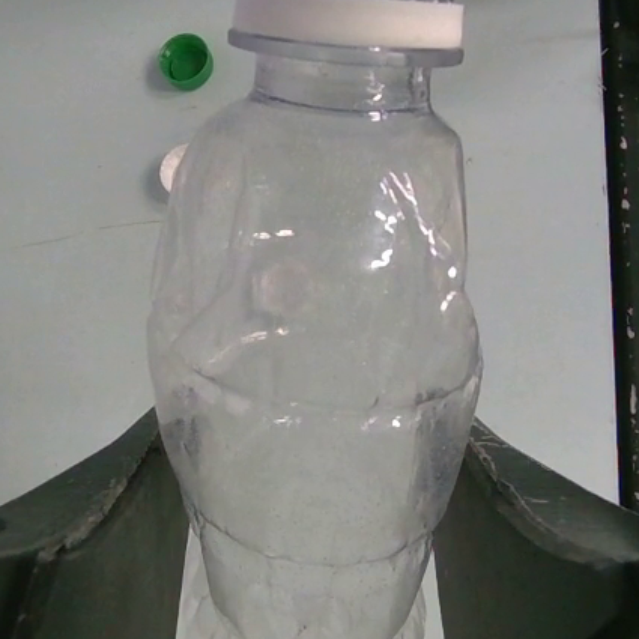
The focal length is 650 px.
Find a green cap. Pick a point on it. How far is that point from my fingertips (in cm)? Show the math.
Where the fingertips would meet: pixel (315, 401), depth ≈ 14.9 cm
Green cap: pixel (185, 59), depth ≈ 37.7 cm
Ahead = object depth - fingertip depth = 37.7 - 14.9 = 22.8 cm
Right of the fingertips ≈ -8.0 cm
Down from the fingertips ≈ -17.3 cm
Total distance = sqrt(ahead^2 + right^2 + down^2) = sqrt(22.8^2 + (-8.0)^2 + (-17.3)^2) = 29.7 cm
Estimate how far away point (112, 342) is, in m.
0.364
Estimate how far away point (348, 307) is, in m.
0.082
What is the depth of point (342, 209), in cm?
8.1
